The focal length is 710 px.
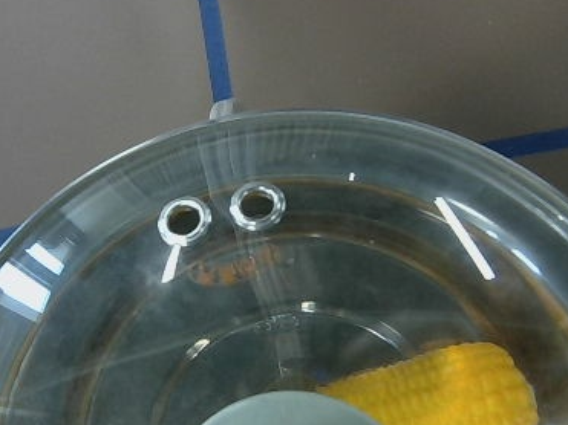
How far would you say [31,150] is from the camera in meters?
0.365

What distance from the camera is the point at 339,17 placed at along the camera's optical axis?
1.208ft

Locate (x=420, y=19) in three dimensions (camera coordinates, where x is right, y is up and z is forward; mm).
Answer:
(68, 96, 366)

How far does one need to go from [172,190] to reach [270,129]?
0.040 meters

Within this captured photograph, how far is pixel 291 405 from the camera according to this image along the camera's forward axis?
171 mm

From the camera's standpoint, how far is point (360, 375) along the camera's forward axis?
262 mm

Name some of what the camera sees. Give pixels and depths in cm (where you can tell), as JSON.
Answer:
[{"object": "yellow corn", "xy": [452, 418], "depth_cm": 24.0}, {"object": "clear glass lid", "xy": [366, 257]}]

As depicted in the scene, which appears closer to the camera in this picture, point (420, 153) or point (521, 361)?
point (420, 153)

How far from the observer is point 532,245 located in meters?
0.220

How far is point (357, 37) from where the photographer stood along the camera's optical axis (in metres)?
0.366

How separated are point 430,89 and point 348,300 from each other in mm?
133

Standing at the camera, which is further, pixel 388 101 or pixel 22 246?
pixel 388 101

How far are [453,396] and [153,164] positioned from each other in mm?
129

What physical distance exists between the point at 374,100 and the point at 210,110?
8.2cm

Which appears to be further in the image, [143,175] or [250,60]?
[250,60]

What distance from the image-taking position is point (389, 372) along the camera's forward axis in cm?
25.8

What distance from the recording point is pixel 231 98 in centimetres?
36.3

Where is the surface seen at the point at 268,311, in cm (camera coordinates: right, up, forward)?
(-0.6, -4.0, 28.4)
